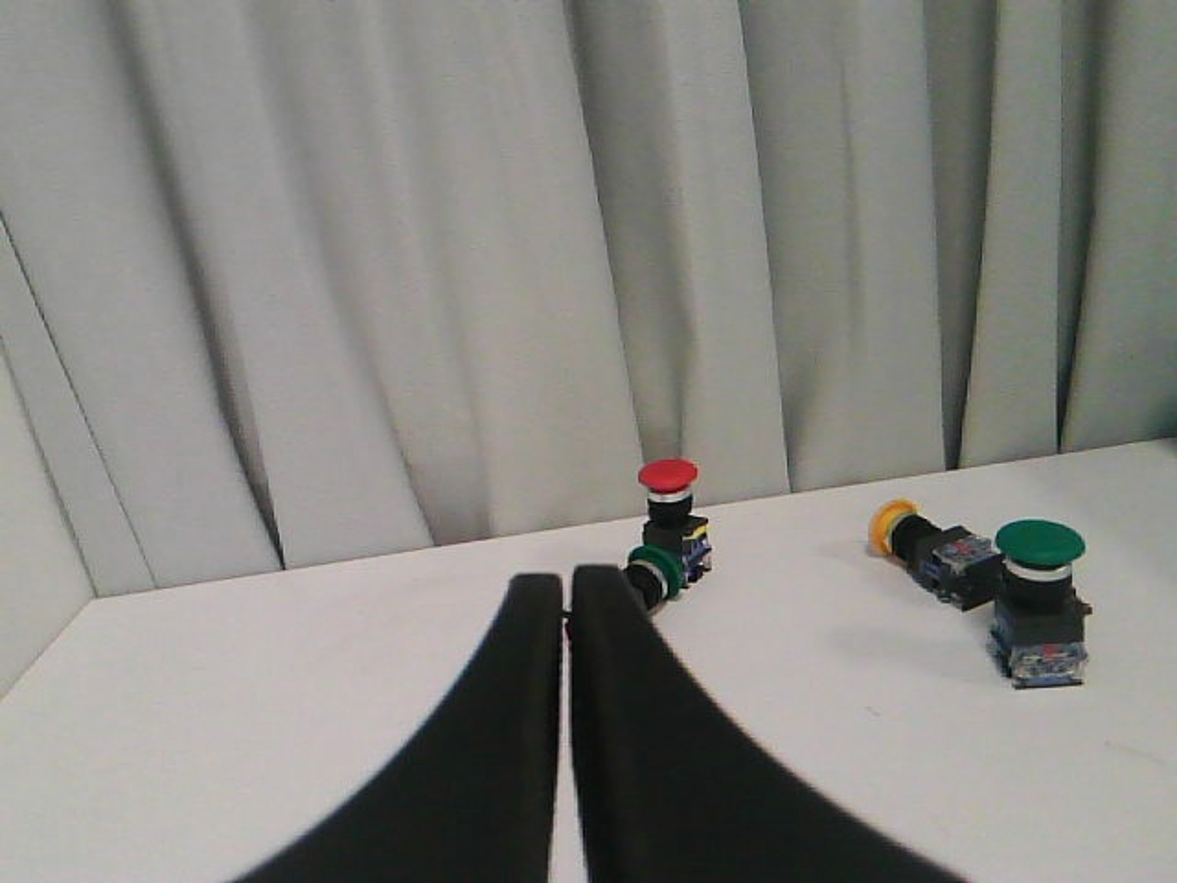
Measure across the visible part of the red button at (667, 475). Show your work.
True size ≈ 3.6 cm
Endpoints: (639, 475), (696, 475)
Apparent size = 696 - 639 = 57 px
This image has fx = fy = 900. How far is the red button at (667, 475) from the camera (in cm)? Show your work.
Distance = focal length × true size / apparent size = 900 × 3.6 / 57 = 56.8 cm
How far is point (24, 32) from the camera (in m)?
0.54
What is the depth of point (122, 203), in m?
0.58
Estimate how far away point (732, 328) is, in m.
0.63
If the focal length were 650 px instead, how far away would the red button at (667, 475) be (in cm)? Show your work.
Distance = focal length × true size / apparent size = 650 × 3.6 / 57 = 41.1 cm
